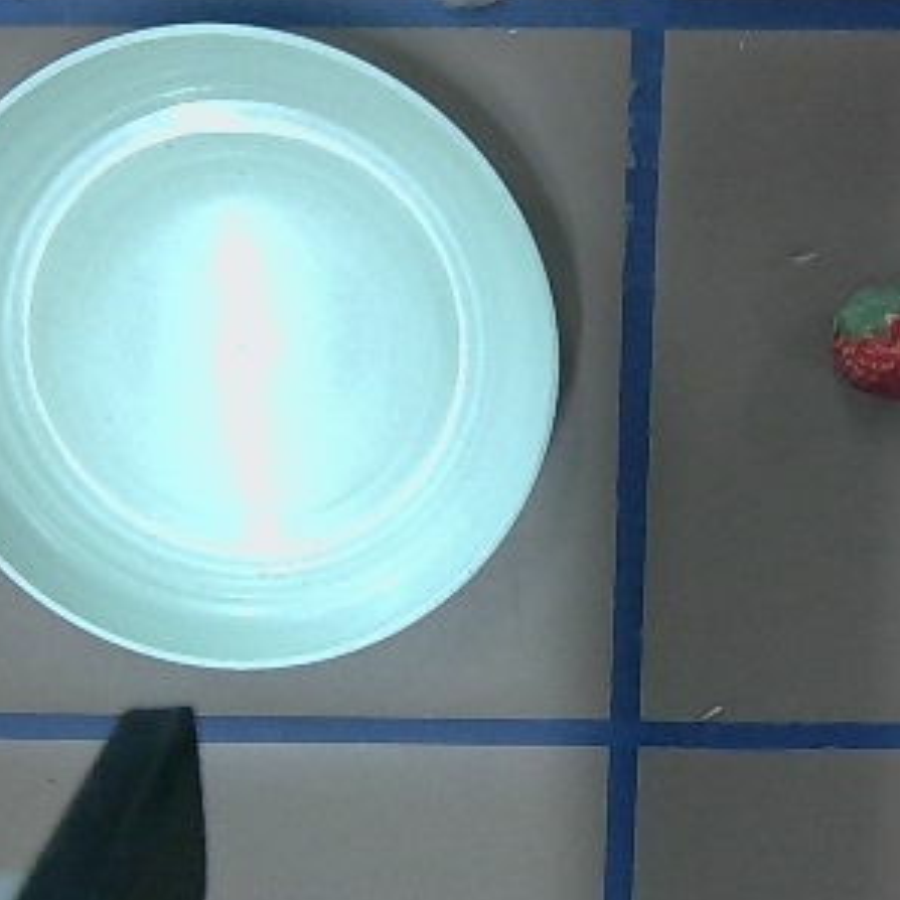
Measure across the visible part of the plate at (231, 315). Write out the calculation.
True size ≈ 19.7 cm
Edge pixels: (229, 28), (229, 665)
Size in pixels = 665 − 28 = 637 px
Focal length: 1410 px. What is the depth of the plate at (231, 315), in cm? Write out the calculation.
Distance from the camera = focal length × true size ÷ size in pixels = 1410 × 19.7 ÷ 637 = 43.6 cm
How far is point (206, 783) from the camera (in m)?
0.488
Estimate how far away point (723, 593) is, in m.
0.466
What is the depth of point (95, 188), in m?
0.426
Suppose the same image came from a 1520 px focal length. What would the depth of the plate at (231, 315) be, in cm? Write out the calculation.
Distance from the camera = focal length × true size ÷ size in pixels = 1520 × 19.7 ÷ 637 = 47.0 cm
